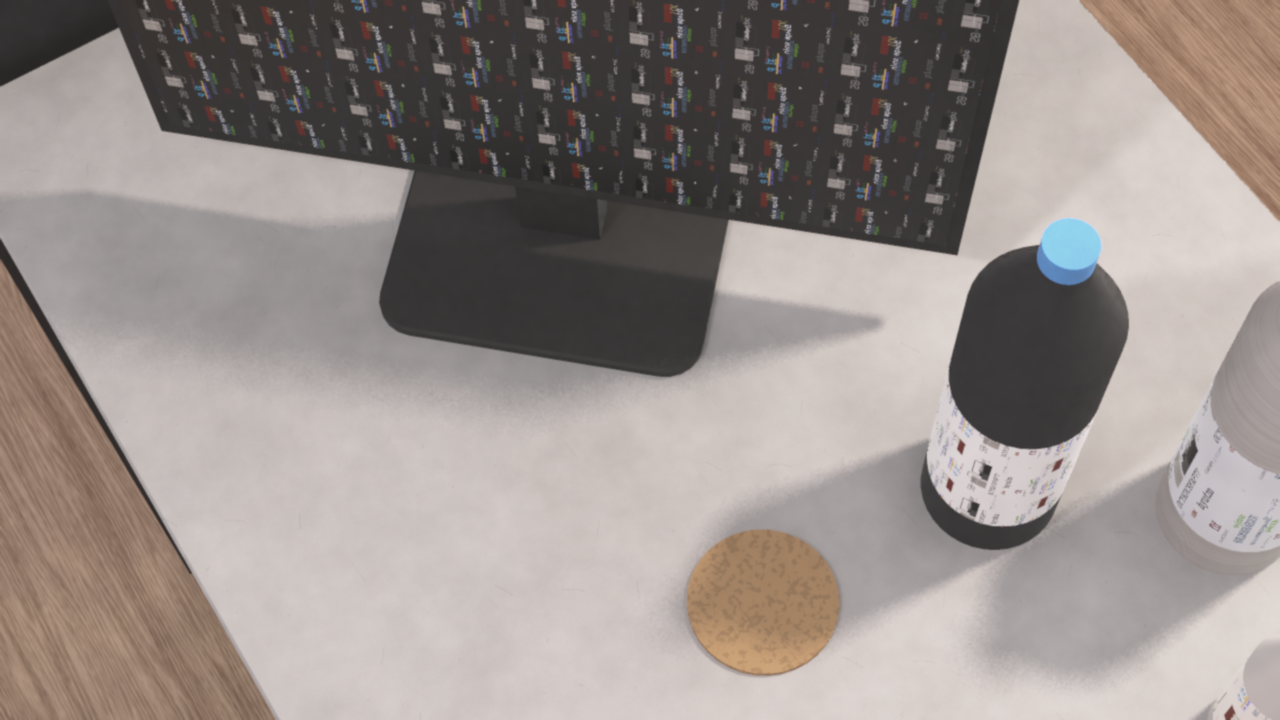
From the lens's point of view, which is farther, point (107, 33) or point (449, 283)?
point (107, 33)

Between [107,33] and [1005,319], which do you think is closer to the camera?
[1005,319]

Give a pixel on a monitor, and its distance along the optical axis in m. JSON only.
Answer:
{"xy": [592, 133], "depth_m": 1.257}

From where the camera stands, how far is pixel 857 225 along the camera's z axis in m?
1.294

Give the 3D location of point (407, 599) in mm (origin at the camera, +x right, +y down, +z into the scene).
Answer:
(-146, 150, 1291)

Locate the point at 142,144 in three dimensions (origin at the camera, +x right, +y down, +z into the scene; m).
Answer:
(-0.350, -0.151, 1.447)

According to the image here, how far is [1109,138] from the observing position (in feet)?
4.706

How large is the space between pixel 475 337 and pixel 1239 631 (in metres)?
0.521

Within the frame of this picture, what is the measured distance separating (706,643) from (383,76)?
15.70 inches

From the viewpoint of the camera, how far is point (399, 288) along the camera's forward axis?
1380mm

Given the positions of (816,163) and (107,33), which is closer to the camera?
(816,163)

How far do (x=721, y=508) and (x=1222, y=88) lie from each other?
1483 millimetres

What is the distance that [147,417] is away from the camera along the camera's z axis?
1.351 metres

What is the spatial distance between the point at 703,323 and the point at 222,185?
352 mm

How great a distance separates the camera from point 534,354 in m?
1.362

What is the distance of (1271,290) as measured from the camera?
1.107m

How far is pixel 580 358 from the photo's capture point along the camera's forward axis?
135.5 cm

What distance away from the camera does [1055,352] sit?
42.41 inches
